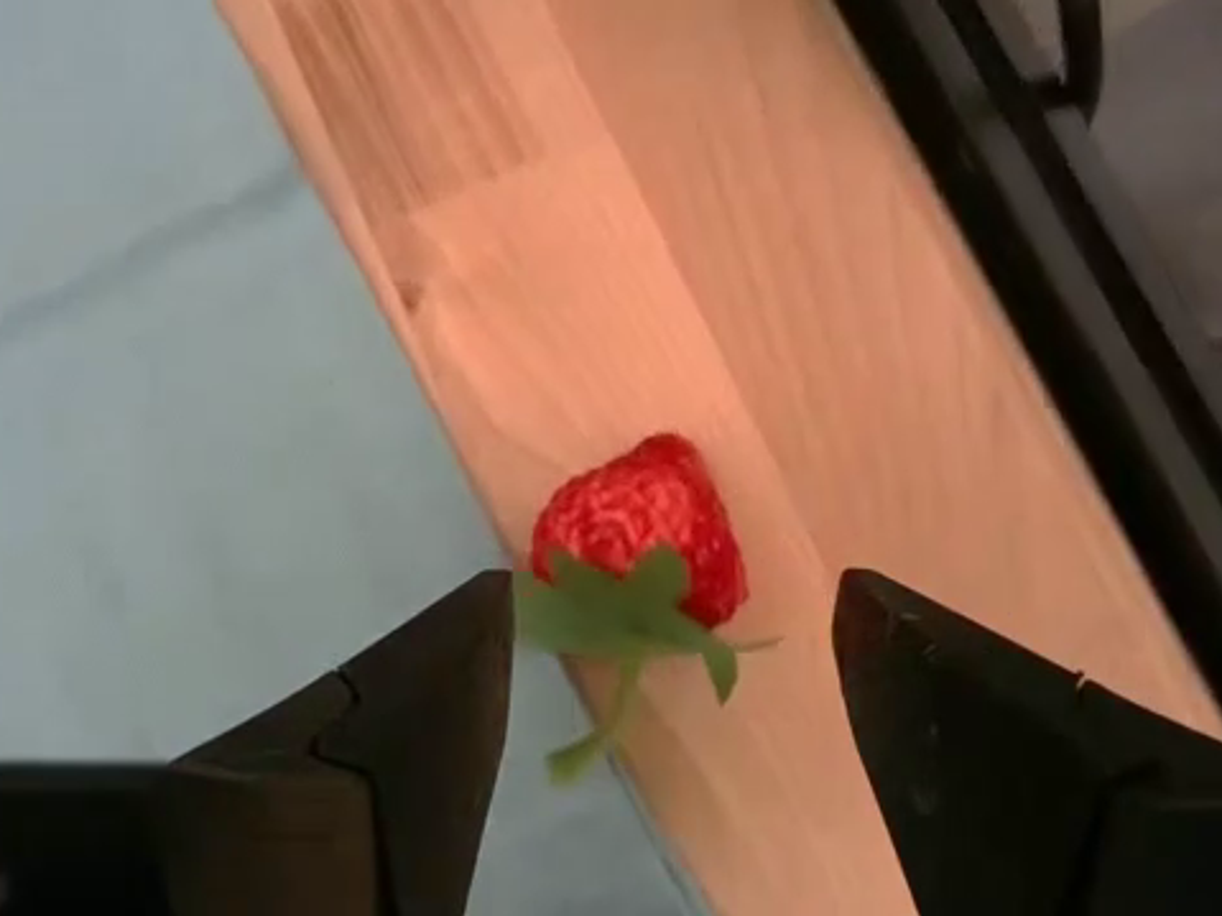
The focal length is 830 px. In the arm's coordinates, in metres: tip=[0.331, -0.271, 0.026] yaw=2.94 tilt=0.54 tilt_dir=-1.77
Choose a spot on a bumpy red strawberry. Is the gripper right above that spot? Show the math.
Bumpy red strawberry: pixel (641, 539)
Going straight down, the gripper lands at: (658, 611)
Offset right in the picture: about -0.003 m
Offset up in the picture: about 0.009 m
Picture right, in the arm's axes = (cos(yaw), sin(yaw)) = (cos(2.94), sin(2.94)) = (-0.980, 0.200)
Picture up, in the arm's axes = (-sin(yaw), cos(yaw)) = (-0.200, -0.980)
Move = offset right * picture right + offset up * picture up = -0.003 * (-0.980, 0.200) + 0.009 * (-0.200, -0.980) = (0.001, -0.009) m
New position = tip + move = (0.331, -0.271) + (0.001, -0.009) = (0.332, -0.280) m
Length of the move = sqrt(0.001^2 + (-0.009)^2) = 0.009 m
Lined up (within 0.02 m)? 0.009 < 0.02, so yes
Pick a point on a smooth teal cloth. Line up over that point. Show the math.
Smooth teal cloth: pixel (39, 384)
Going straight down, the gripper lands at: (658, 611)
Offset right in the picture: about -0.100 m
Offset up in the picture: about 0.037 m
Picture right, in the arm's axes = (cos(yaw), sin(yaw)) = (cos(2.94), sin(2.94)) = (-0.980, 0.200)
Picture up, in the arm's axes = (-sin(yaw), cos(yaw)) = (-0.200, -0.980)
Move = offset right * picture right + offset up * picture up = -0.100 * (-0.980, 0.200) + 0.037 * (-0.200, -0.980) = (0.091, -0.056) m
New position = tip + move = (0.331, -0.271) + (0.091, -0.056) = (0.422, -0.327) m
Length of the move = sqrt(0.091^2 + (-0.056)^2) = 0.107 m
Already lined up (within 0.02 m)? 0.107 >= 0.02, so no
